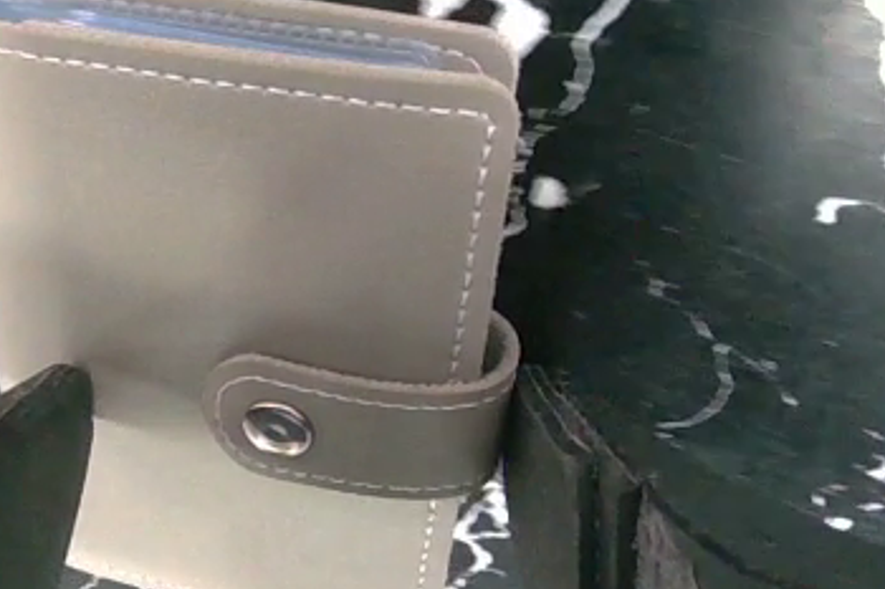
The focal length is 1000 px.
What about the card holder at (231, 198), within 100 mm of the jaw tips?
yes
